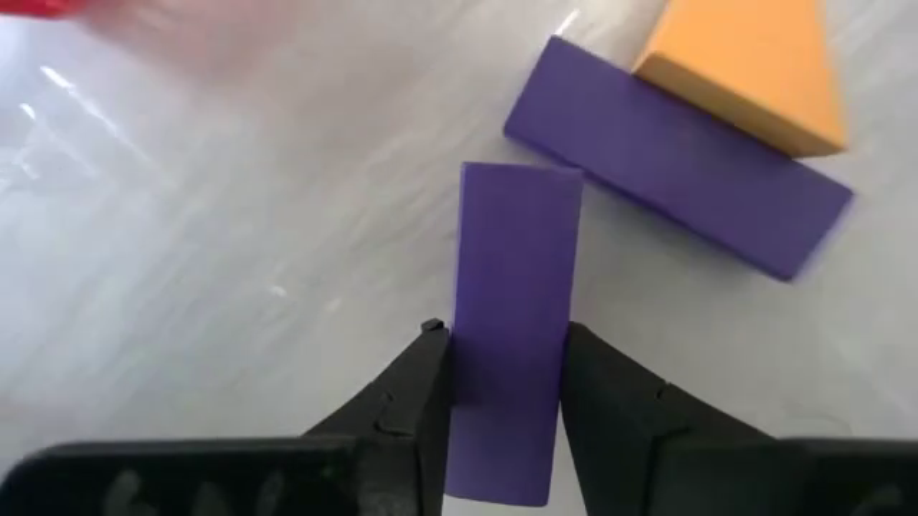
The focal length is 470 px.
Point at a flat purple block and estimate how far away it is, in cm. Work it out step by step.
Location: (509, 244)
Edge pixels: (452, 329), (565, 339)
Size in the image = √((565 - 452)² + (339 - 329)²) = 113 px
Physical size ≈ 2.3 cm
Distance from the camera = focal length · physical size / size in the image = 470 · 2.3 / 113 = 9.6 cm
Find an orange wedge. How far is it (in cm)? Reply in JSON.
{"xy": [746, 72], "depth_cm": 8.8}
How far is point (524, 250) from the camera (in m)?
0.093
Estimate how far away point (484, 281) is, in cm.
9.5
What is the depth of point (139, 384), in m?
0.154
